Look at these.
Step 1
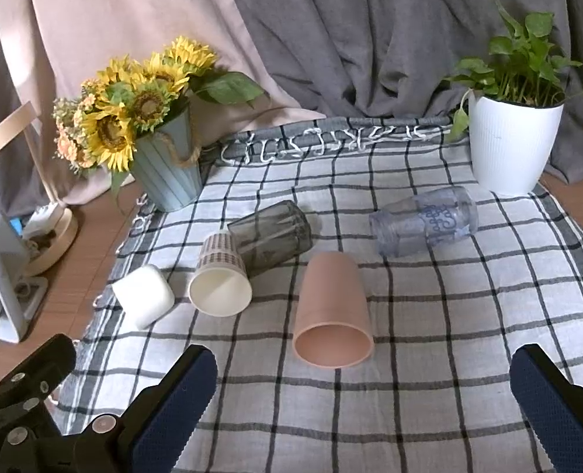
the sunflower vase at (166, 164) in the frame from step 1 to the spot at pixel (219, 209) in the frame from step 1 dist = 11.9 centimeters
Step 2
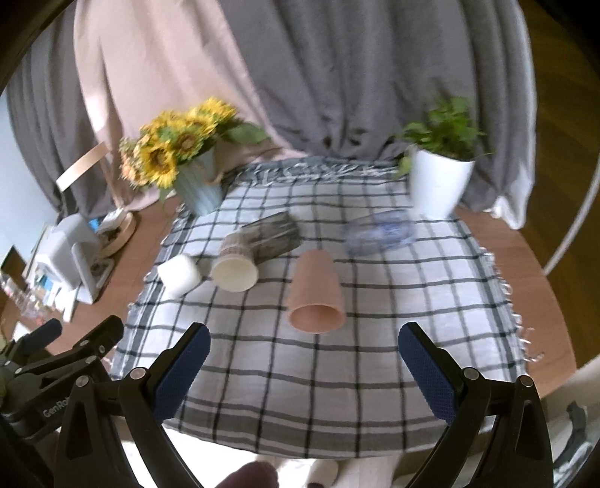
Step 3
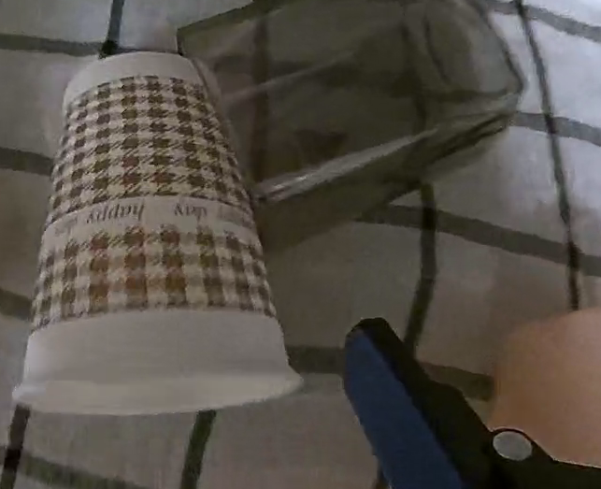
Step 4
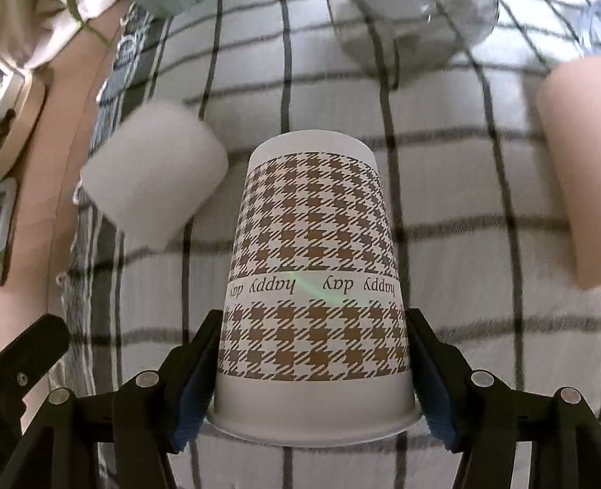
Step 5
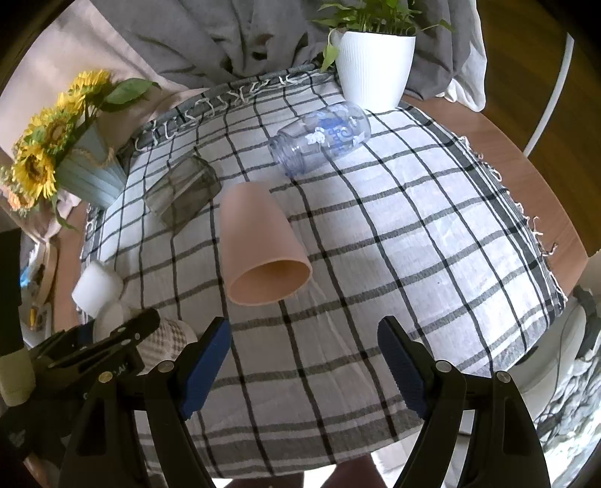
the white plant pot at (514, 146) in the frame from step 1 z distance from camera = 40.6 centimeters
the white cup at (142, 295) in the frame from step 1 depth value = 41.4 centimeters
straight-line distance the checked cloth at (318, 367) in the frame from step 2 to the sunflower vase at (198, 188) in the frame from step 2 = 45.4 centimeters
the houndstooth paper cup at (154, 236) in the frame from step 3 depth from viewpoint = 12.8 centimeters
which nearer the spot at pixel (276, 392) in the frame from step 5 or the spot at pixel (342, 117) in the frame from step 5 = the spot at pixel (276, 392) in the frame from step 5
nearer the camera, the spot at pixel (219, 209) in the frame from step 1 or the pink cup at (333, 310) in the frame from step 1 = the pink cup at (333, 310) in the frame from step 1
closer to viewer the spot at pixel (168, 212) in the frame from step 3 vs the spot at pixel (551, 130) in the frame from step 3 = the spot at pixel (168, 212) in the frame from step 3
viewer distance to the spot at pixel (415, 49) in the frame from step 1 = 48.0 centimeters
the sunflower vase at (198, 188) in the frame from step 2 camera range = 48.4 centimeters
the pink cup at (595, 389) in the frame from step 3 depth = 13.6 centimeters
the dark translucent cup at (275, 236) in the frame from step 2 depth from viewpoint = 39.7 centimeters
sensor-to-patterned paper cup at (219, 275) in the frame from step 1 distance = 39.9 centimeters
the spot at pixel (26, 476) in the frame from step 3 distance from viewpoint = 16.9 centimeters
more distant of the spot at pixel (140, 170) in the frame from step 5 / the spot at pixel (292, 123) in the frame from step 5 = the spot at pixel (140, 170) in the frame from step 5
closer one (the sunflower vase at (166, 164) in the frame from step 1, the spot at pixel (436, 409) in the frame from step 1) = the spot at pixel (436, 409) in the frame from step 1
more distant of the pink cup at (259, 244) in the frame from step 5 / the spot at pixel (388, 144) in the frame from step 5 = the spot at pixel (388, 144) in the frame from step 5
